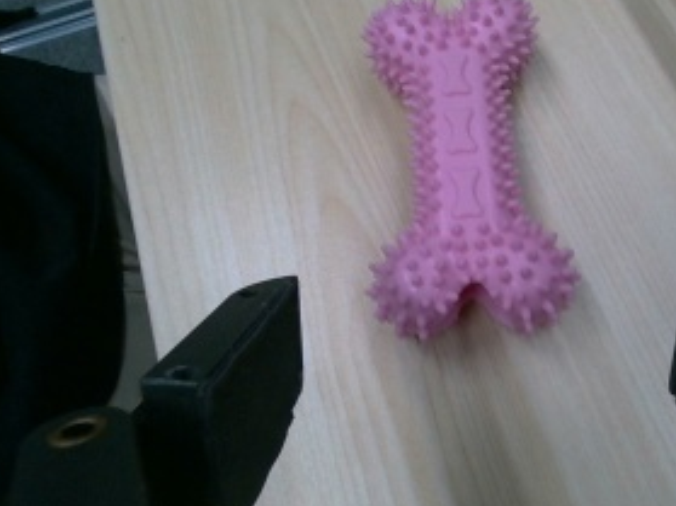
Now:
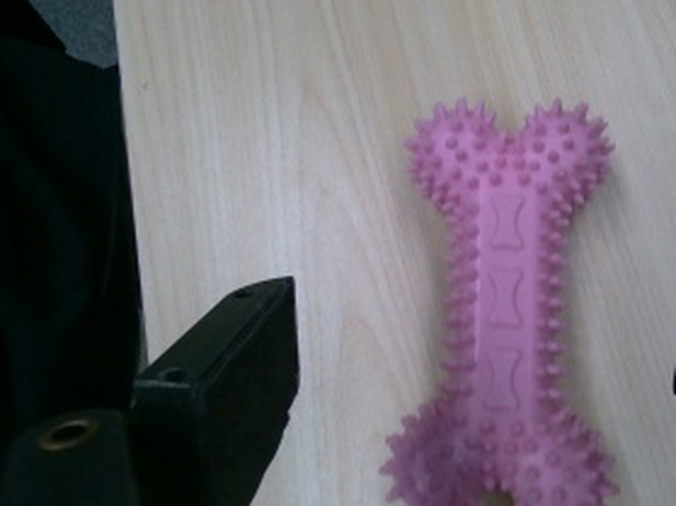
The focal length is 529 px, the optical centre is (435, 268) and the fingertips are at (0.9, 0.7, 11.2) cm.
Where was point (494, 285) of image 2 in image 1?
[450, 122]
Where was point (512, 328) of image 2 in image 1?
[469, 152]
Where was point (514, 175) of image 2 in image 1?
[457, 41]
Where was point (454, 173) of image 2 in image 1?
[405, 44]
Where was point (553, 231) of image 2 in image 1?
[495, 80]
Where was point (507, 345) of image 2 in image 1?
[466, 165]
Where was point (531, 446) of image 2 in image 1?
[498, 239]
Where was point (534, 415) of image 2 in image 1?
[496, 215]
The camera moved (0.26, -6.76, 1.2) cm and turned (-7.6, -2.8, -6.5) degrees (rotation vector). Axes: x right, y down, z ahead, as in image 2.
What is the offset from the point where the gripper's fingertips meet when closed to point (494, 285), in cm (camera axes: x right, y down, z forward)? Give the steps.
Same point in image 1: (450, 122)
Lens distortion: small
Without the rotation = (450, 122) rotated by (7.6, 2.8, 6.5) degrees = (499, 47)
Disparity in y = 47 - 285 = -238 px
Pixels from centre = 47 - 268 = -221 px
Depth = (focal length * move down - pixels from centre * move ahead) / disparity = (529 * (-6.76) - (-221) * 1.2) / (-238) = (-3576.04 - (-265.2)) / (-238) = -3310.84 / (-238) = 13.9 cm
Right of the camera = (x - centre x) * depth / focal length = (494 - 435) * 13.9 / 529 = 1.6 cm
Down from the camera = (y - centre y) * depth / focal length = (285 - 268) * 13.9 / 529 = 0.4 cm
Offset = (right, down, depth) - fingertips = (1.6, 0.4, 13.9) - (0.9, 0.7, 11.2) = (0.7, -0.3, 2.7) cm
If I closed now, would that point be between the fingertips? no
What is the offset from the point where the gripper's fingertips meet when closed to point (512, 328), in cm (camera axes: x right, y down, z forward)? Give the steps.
Same point in image 1: (469, 152)
Lens distortion: small
Without the rotation = (469, 152) rotated by (7.6, 2.8, 6.5) degrees = (514, 82)
Disparity in y = 82 - 328 = -246 px
Pixels from centre = 82 - 268 = -186 px
Depth = (focal length * move down - pixels from centre * move ahead) / disparity = (529 * (-6.76) - (-186) * 1.2) / (-246) = (-3576.04 - (-223.2)) / (-246) = -3352.84 / (-246) = 13.6 cm
Right of the camera = (x - centre x) * depth / focal length = (512 - 435) * 13.6 / 529 = 2.0 cm
Down from the camera = (y - centre y) * depth / focal length = (328 - 268) * 13.6 / 529 = 1.5 cm
Offset = (right, down, depth) - fingertips = (2.0, 1.5, 13.6) - (0.9, 0.7, 11.2) = (1.1, 0.8, 2.4) cm
If I closed now, would that point be between the fingertips? no
